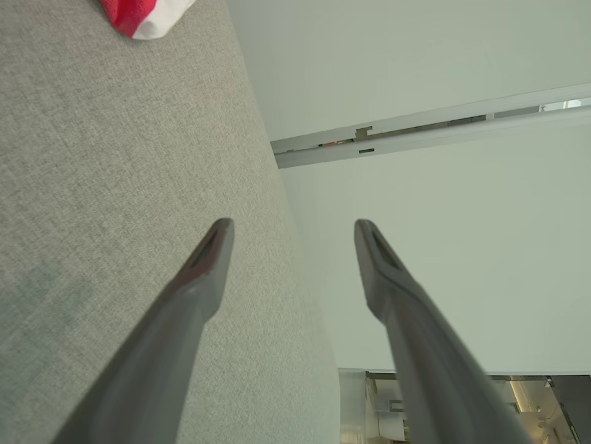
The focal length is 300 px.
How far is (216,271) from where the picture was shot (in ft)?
0.270

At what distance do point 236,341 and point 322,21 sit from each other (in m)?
0.574

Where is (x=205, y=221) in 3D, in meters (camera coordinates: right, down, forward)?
(-0.068, 0.000, 0.223)

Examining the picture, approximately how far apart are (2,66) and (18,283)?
0.280ft

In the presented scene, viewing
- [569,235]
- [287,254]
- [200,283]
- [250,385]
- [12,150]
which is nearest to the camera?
[200,283]

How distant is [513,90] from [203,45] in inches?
23.98

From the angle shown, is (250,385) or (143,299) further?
(250,385)

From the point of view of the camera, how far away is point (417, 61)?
57.0 centimetres

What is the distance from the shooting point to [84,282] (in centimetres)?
13.3

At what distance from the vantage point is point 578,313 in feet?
2.750

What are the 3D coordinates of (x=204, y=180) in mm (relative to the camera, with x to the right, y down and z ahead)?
(-70, -32, 228)

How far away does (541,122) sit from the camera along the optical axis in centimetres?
60.3

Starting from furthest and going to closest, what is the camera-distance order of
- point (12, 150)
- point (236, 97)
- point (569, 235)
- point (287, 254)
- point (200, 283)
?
point (569, 235) > point (287, 254) > point (236, 97) > point (12, 150) > point (200, 283)

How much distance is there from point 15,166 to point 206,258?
94 millimetres

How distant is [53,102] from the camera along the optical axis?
12.5 centimetres

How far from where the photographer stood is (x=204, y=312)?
80 millimetres

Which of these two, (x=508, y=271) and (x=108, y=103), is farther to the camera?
(x=508, y=271)

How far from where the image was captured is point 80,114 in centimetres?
13.6

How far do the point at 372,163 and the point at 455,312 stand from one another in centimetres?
55.3

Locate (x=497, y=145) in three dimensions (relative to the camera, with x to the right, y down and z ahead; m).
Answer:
(0.434, -0.164, 0.645)

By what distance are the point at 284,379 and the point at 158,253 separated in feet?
0.772

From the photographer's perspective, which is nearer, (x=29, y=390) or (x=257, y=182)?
(x=29, y=390)

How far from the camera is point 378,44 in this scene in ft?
1.841
